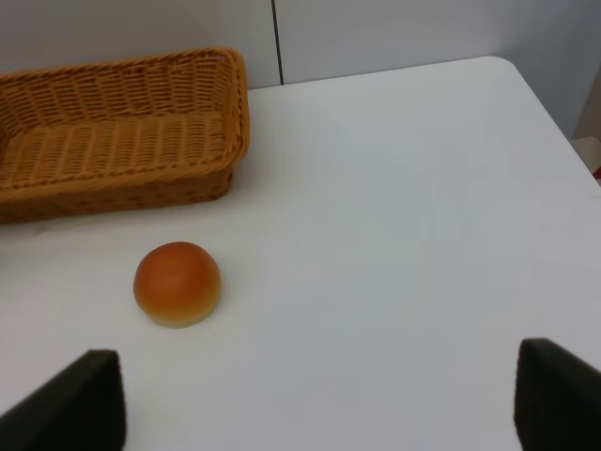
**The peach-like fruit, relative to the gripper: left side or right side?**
Left

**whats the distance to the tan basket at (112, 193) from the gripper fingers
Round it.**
43cm

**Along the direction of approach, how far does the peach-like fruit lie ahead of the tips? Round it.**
28cm

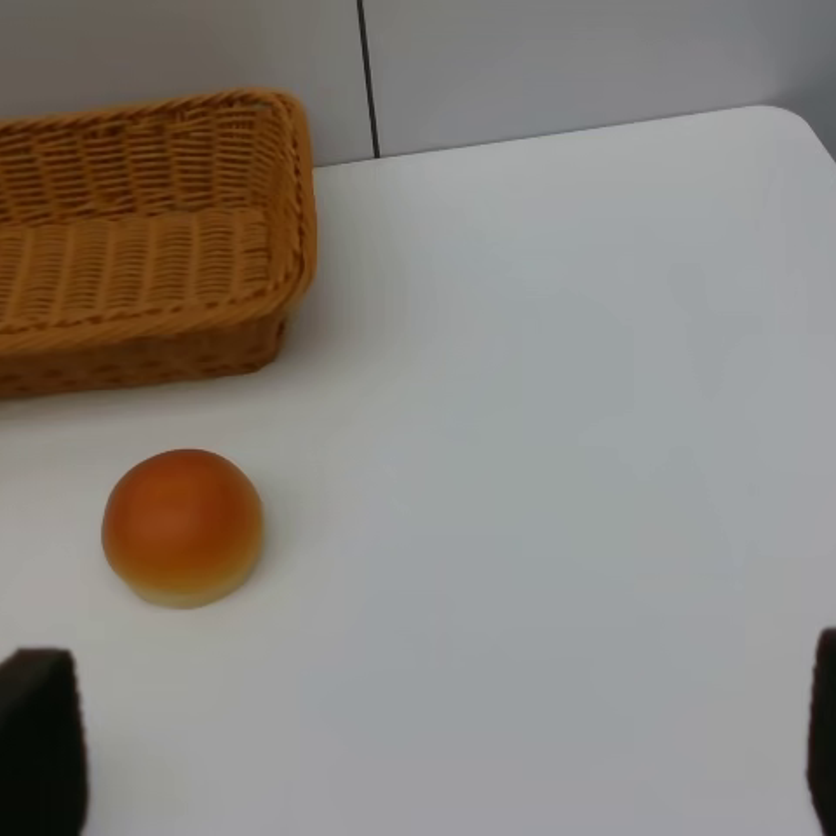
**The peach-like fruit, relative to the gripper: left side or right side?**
Left

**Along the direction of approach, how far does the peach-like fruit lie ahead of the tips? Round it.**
28cm

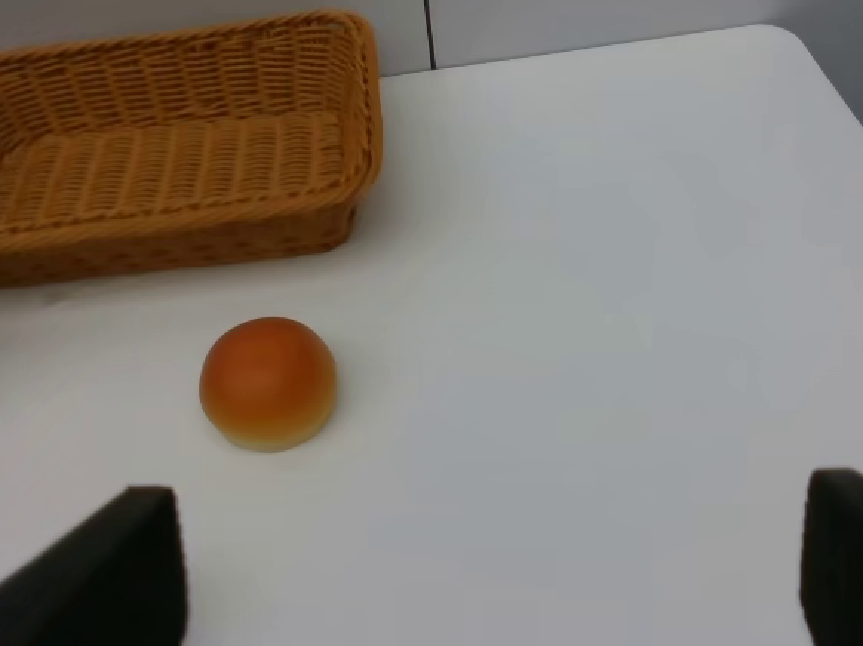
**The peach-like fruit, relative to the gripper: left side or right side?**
Left

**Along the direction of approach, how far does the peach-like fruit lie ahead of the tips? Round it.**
28cm

